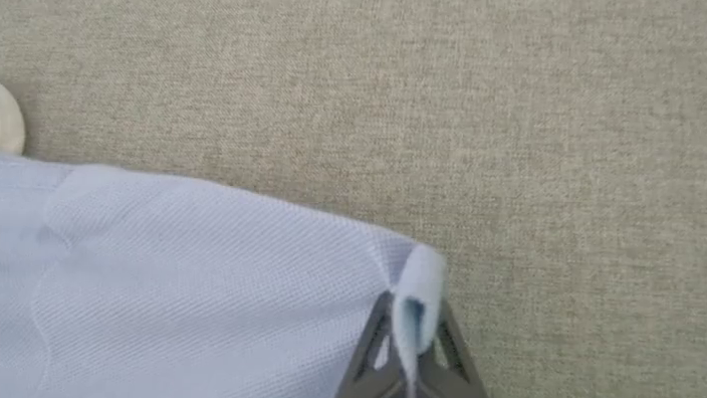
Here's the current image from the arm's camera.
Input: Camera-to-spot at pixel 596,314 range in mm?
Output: It's about 124 millimetres away.
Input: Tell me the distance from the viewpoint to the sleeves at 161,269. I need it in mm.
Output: That's 140 millimetres.
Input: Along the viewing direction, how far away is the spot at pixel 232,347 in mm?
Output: 126 millimetres or so.
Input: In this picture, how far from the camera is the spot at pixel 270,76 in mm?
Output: Estimated at 178 millimetres.
